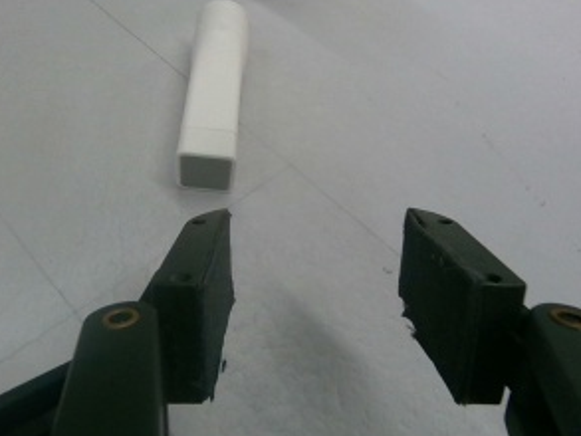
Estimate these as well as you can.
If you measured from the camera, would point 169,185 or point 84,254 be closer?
Point 84,254
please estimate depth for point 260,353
5.0 inches
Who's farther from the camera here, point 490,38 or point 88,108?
Point 490,38
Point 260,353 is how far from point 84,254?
2.5 inches
